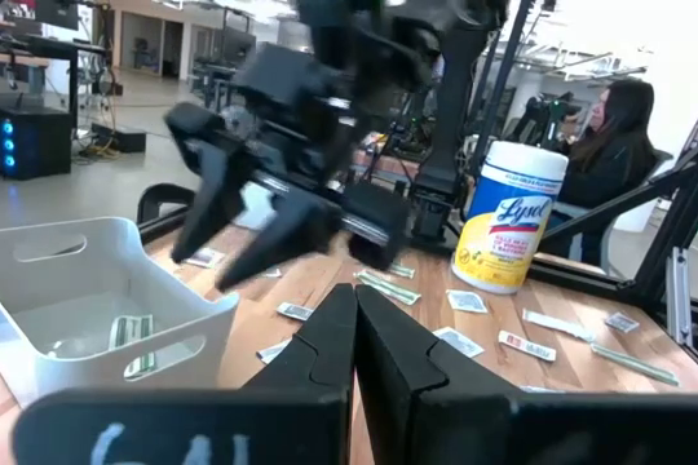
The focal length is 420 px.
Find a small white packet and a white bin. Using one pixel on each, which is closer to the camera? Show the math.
Small white packet: pixel (465, 301), depth ~ 57.6 cm
White bin: pixel (61, 277), depth ~ 40.4 cm
Comparison: 40.4 < 57.6
Closer to the camera: white bin
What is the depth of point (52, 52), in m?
2.925
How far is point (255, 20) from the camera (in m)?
4.456
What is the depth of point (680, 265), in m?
0.636
